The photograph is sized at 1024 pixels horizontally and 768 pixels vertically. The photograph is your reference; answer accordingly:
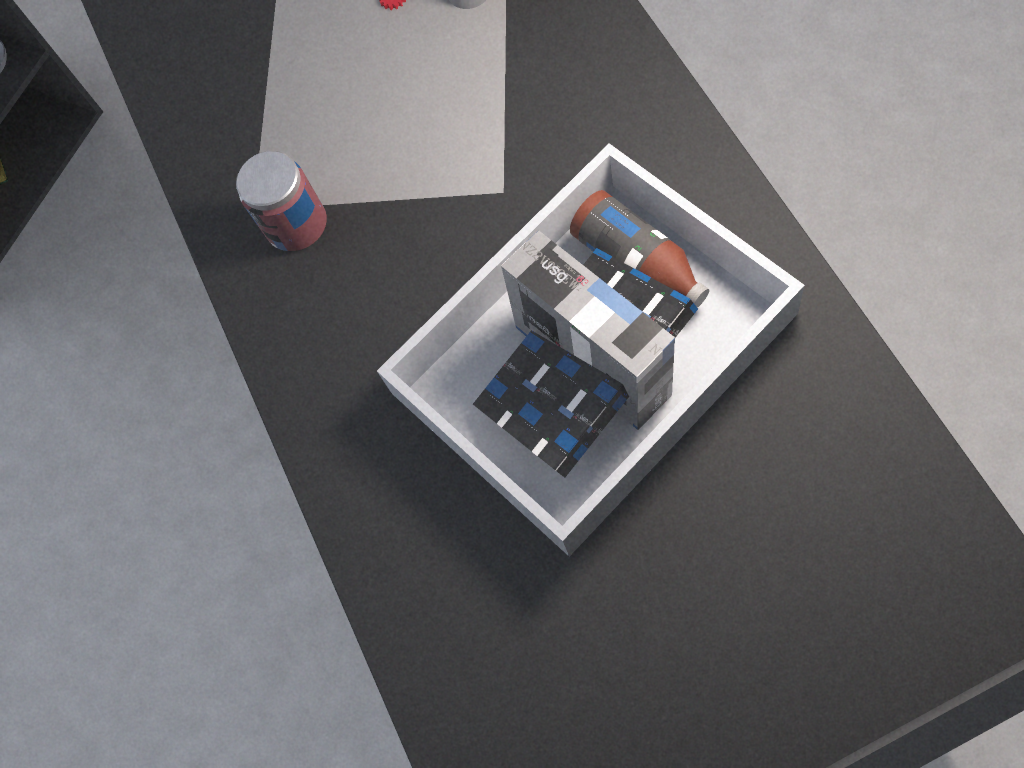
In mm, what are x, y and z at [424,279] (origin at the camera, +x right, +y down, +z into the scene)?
(-112, -133, 1422)

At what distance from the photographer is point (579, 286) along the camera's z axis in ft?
3.972

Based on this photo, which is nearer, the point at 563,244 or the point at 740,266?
the point at 740,266

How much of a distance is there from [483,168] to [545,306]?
1.083 feet

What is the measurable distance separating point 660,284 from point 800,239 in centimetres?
23.0

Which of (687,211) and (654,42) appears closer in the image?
(687,211)

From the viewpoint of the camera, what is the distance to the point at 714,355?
132.5 centimetres

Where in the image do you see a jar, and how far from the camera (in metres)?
(281,200), 1.360 metres

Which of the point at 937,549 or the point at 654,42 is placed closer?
the point at 937,549

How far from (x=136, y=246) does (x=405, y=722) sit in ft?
5.720

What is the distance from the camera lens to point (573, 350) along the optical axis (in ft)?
4.136

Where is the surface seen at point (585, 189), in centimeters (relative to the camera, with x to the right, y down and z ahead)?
(9.1, -24.0, 137.6)

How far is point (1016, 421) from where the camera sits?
2.176m

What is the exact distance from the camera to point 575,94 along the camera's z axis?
58.80 inches

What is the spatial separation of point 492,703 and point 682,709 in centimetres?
20.5

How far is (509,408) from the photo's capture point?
128.9 cm

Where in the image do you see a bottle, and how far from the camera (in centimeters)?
[634,244], 132.0 centimeters

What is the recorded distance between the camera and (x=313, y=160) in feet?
4.969

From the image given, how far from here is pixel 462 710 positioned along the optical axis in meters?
1.218
